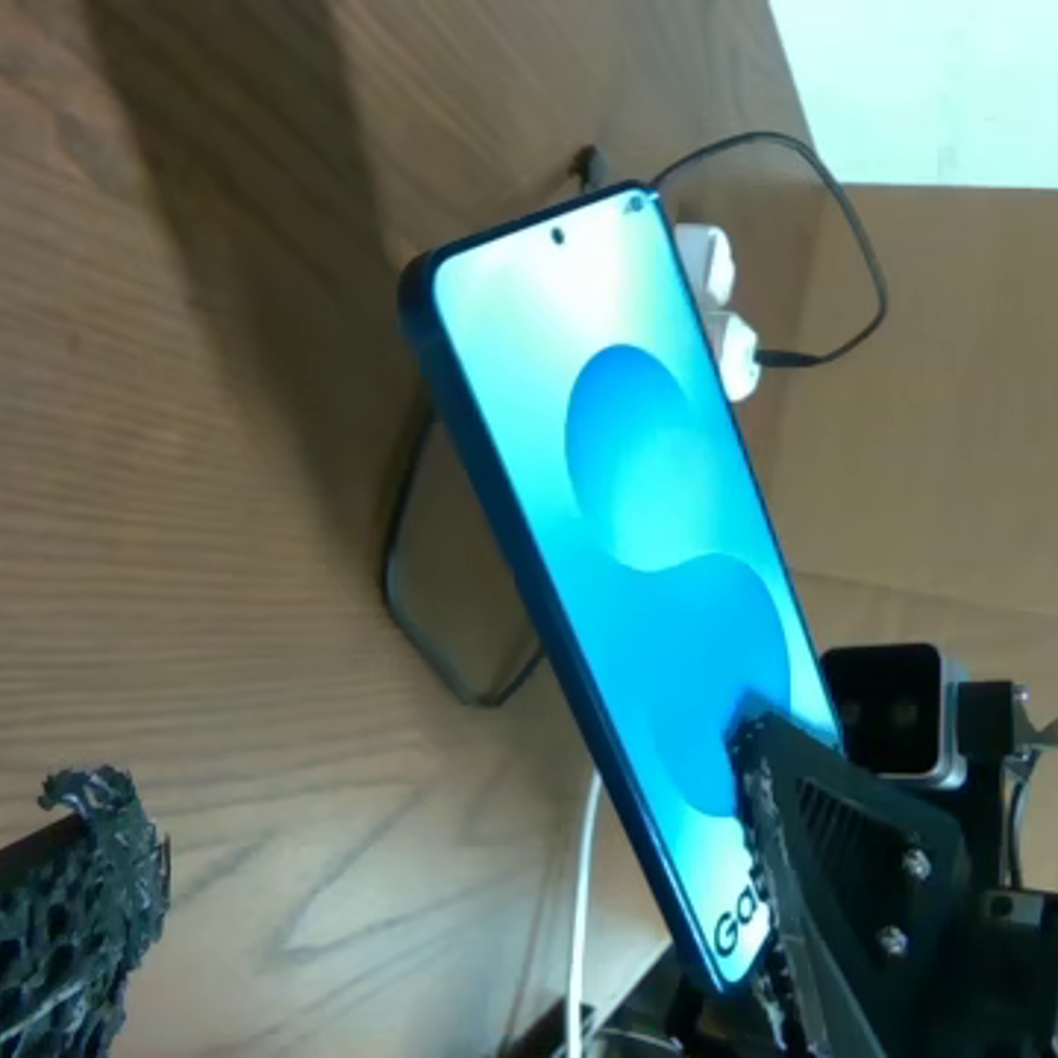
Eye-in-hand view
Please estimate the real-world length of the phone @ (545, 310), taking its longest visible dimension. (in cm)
16 cm
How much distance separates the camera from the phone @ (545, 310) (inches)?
7 in
